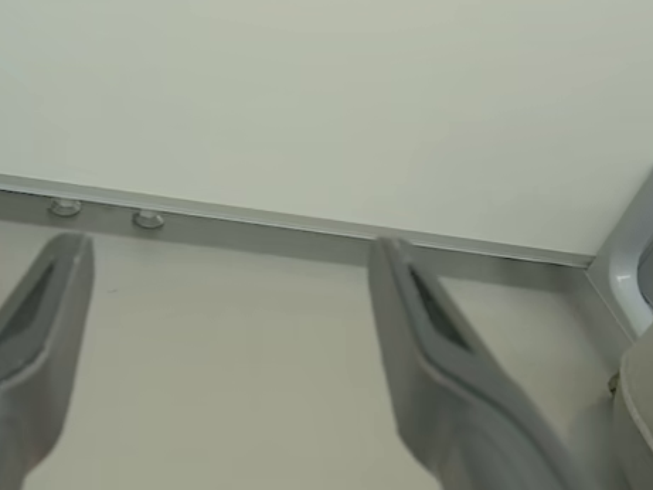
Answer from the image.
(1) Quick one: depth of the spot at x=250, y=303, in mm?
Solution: Its depth is about 835 mm.
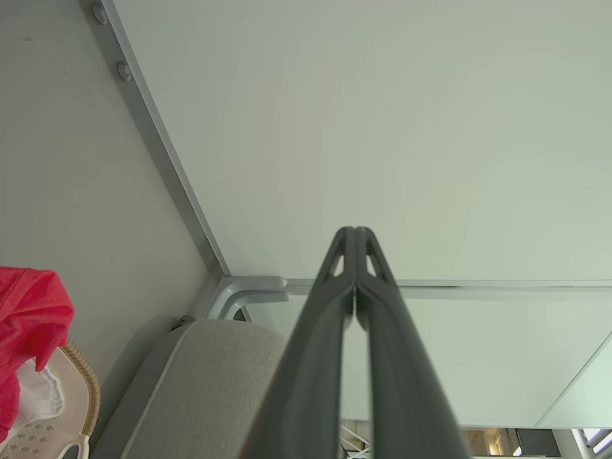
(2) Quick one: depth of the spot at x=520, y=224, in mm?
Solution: Its depth is about 684 mm.
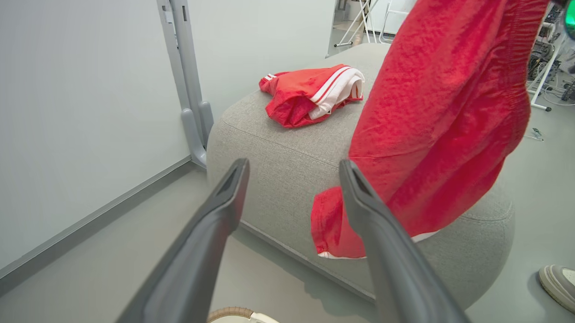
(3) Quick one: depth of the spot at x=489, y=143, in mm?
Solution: Its depth is about 199 mm.
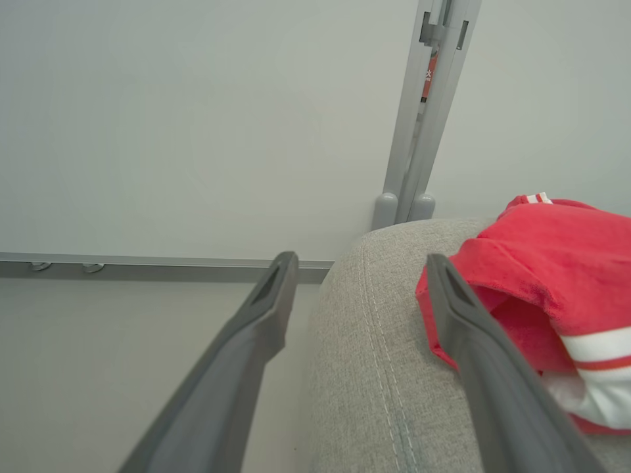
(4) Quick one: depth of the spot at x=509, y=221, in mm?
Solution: Its depth is about 158 mm.
